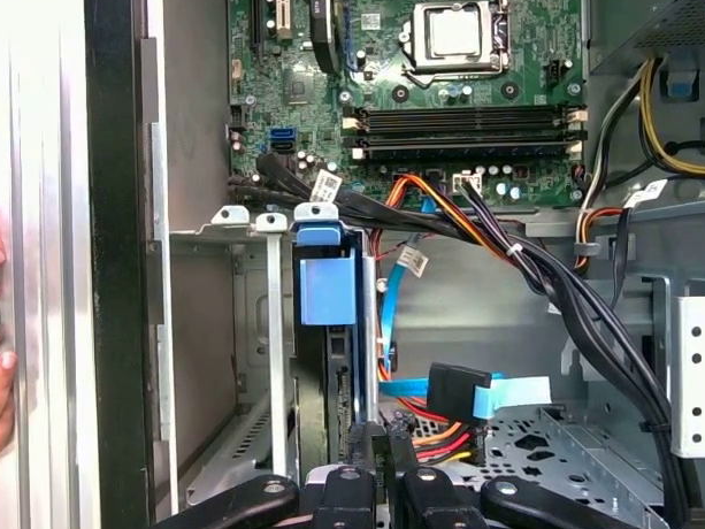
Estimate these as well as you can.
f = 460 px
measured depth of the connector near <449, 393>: 5 inches
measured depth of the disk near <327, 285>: 7 inches
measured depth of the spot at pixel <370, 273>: 7 inches
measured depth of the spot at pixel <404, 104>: 12 inches
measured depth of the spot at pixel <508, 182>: 12 inches
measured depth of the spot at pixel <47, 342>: 14 inches
